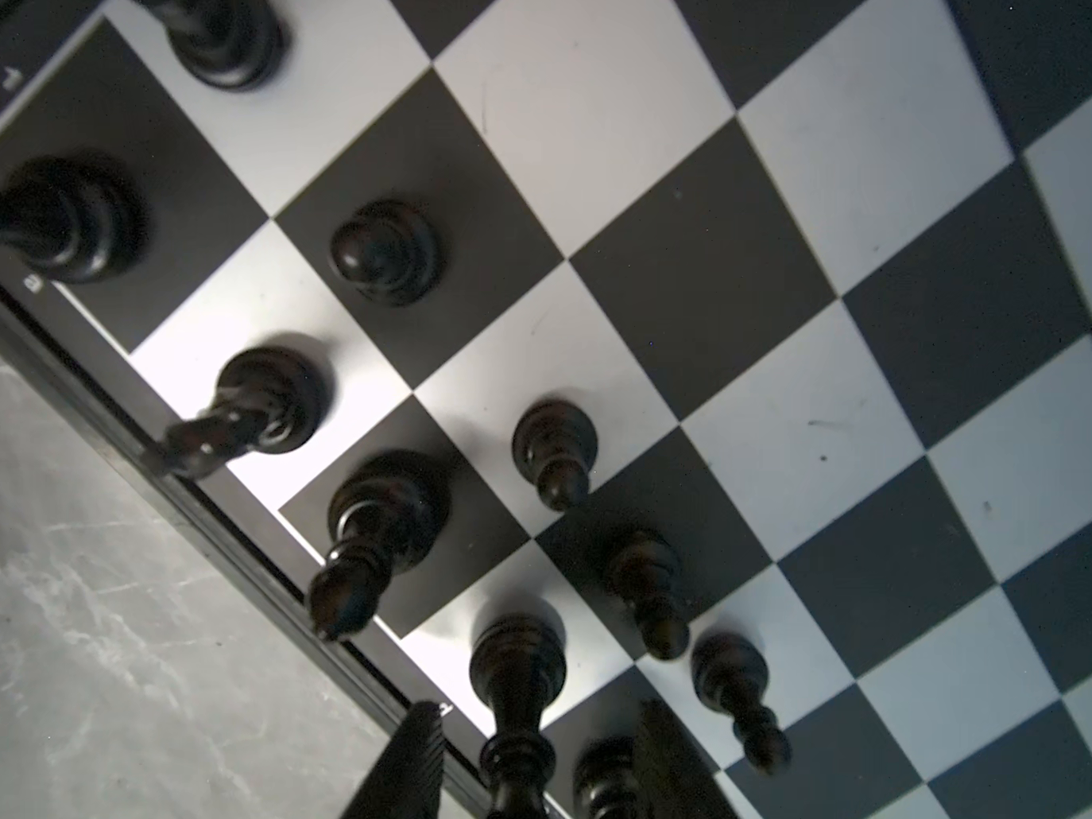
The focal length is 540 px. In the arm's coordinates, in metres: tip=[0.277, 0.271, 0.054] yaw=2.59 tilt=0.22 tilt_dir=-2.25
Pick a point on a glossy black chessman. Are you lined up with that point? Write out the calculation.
Glossy black chessman: pixel (389, 508)
Where the gripper would land: (531, 727)
Error right in the picture ~ -0.025 m
Error up in the picture ~ 0.035 m
Picture right, in the arm's axes = (cos(yaw), sin(yaw)) = (cos(2.59), sin(2.59)) = (-0.852, 0.524)
Picture up, in the arm's axes = (-sin(yaw), cos(yaw)) = (-0.524, -0.852)
Move = error right * picture right + error up * picture up = -0.025 * (-0.852, 0.524) + 0.035 * (-0.524, -0.852) = (0.003, -0.043) m
New position = tip + move = (0.277, 0.271) + (0.003, -0.043) = (0.280, 0.228) m
Distance to move = sqrt(0.003**2 + (-0.043)**2) = 0.043 m
Lined up (within 0.02 m)? 0.043 >= 0.02, so no
